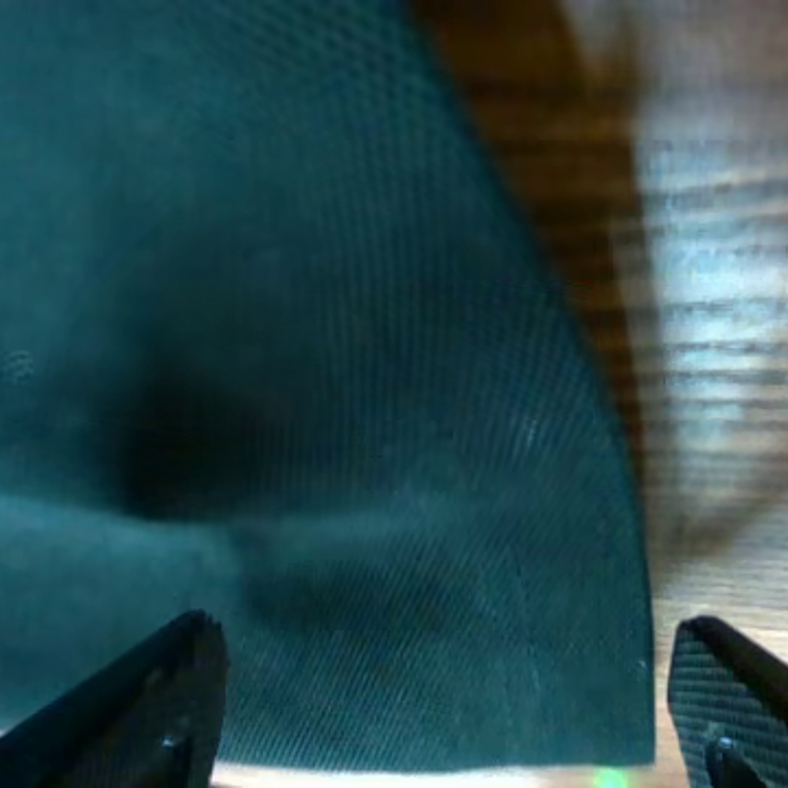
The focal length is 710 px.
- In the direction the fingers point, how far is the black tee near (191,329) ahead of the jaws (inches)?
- 0.2 in
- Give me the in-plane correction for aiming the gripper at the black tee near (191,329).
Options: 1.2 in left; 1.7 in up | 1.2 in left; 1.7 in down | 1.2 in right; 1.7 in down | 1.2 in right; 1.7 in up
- 1.2 in left; 1.7 in up
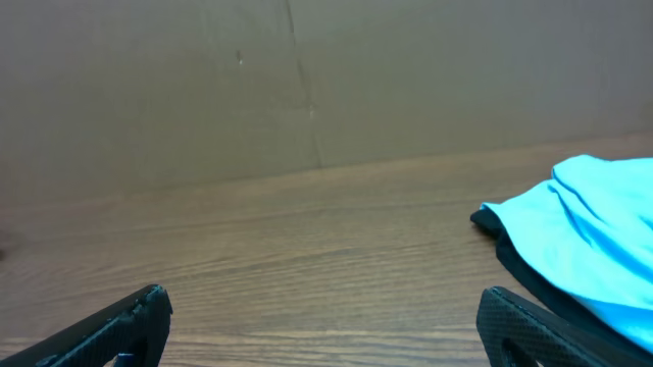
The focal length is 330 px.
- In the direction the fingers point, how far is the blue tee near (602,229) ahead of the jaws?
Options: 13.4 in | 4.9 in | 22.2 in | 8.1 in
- 8.1 in
